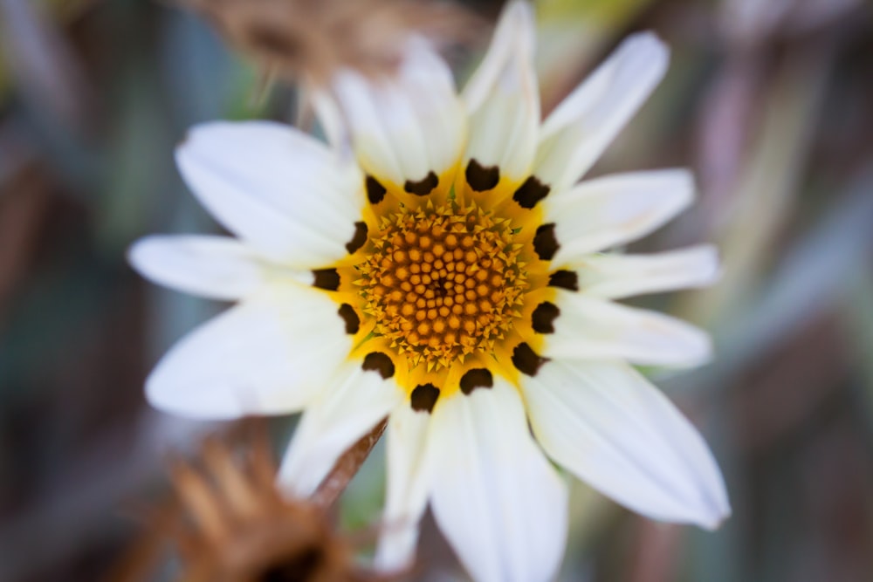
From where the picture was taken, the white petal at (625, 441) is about 14.5 cm away.
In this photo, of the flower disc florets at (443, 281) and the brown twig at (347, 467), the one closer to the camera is the brown twig.
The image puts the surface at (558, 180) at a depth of 14.8 cm.
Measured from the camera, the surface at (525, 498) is 14.7 cm away.
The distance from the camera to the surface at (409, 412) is 15.0 cm.
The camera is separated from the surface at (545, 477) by 14.7 cm.
